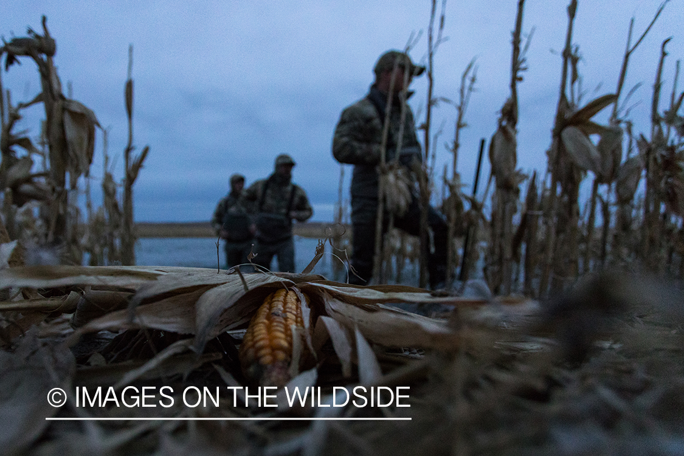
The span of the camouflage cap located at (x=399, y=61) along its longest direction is 0.24 m.
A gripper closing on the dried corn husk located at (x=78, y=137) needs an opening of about 0.09 m.
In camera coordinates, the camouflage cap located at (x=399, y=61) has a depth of 2.29 m.
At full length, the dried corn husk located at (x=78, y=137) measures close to 0.26 m.
